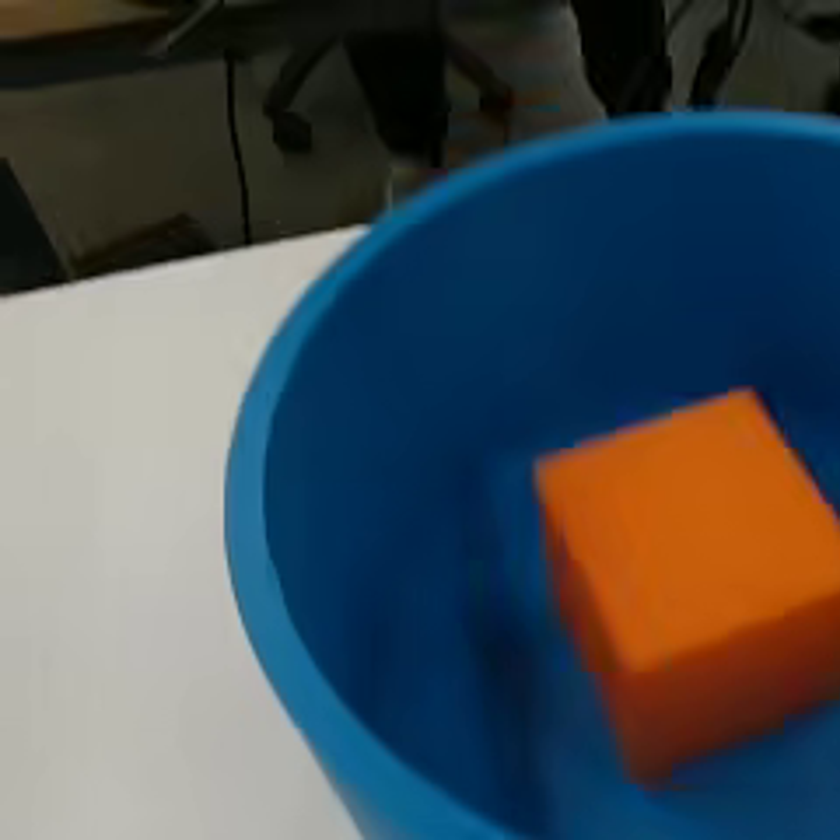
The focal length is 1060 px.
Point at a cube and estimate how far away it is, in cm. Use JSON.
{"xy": [701, 561], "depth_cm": 20.4}
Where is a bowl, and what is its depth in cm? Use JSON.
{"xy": [288, 435], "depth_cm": 19.1}
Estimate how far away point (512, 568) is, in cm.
26.8
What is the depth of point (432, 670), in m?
0.241
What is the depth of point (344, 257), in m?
0.211
